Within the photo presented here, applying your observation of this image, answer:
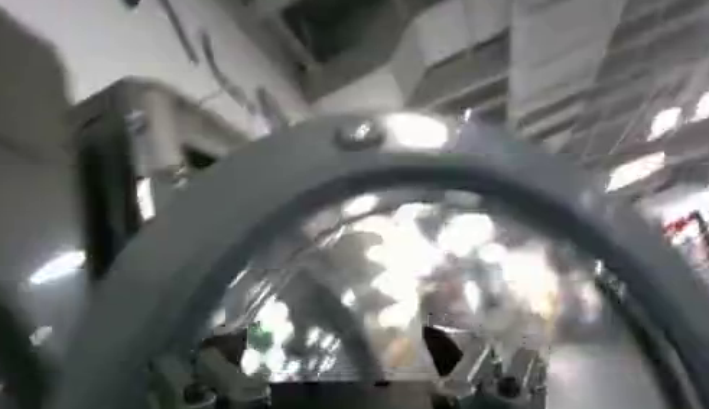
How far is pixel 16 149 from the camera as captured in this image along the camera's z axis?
370 mm

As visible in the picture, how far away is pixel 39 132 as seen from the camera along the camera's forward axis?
1.329ft

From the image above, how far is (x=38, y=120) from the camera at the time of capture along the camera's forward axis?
40.9cm

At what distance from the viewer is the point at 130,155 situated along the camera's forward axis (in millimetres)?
494

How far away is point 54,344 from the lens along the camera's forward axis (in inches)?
12.95
